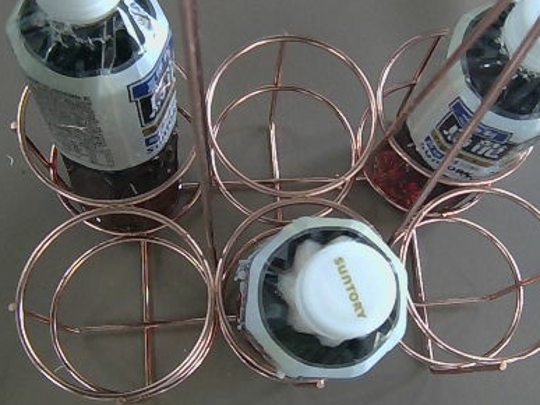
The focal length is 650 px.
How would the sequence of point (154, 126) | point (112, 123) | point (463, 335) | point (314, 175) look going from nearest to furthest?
1. point (112, 123)
2. point (154, 126)
3. point (463, 335)
4. point (314, 175)

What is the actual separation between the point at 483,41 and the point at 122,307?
0.263 m

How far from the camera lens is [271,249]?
0.241 m

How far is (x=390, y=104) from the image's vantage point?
45.6cm

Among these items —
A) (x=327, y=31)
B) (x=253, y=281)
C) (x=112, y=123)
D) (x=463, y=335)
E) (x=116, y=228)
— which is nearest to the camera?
(x=253, y=281)

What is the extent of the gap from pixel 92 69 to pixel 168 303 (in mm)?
194

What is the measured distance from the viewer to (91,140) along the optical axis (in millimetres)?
284

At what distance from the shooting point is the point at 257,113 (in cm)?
45.0

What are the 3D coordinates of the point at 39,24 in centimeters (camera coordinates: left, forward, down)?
(8.5, 24.9, -6.5)

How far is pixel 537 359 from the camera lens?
0.411m

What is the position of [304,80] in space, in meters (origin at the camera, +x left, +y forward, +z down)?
(-0.025, 0.459, -0.085)

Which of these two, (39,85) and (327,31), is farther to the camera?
(327,31)

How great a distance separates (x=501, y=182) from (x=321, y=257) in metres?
0.283

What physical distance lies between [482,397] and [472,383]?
0.41 inches

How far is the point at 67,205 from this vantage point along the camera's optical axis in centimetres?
36.4

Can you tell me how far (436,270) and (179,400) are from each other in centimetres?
18.5

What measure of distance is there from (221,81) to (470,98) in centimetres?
22.2

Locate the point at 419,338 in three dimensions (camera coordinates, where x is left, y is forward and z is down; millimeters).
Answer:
(-96, 411, 88)

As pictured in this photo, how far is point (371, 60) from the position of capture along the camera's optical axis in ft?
1.531

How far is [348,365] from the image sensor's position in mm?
229

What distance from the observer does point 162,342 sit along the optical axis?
1.315 ft

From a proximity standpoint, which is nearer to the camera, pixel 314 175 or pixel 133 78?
pixel 133 78

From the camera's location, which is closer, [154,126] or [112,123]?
[112,123]
